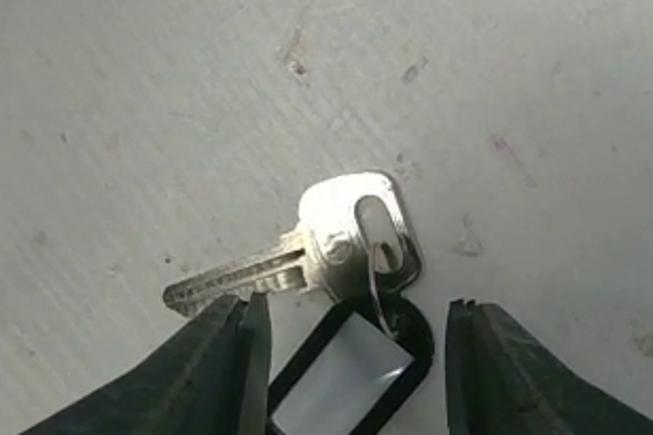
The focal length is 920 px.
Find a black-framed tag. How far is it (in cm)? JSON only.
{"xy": [350, 376], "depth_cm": 17.8}
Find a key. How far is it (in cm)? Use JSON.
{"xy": [344, 253], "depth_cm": 17.4}
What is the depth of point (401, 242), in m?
0.171
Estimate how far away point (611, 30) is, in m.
0.157
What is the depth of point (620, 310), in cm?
16.4
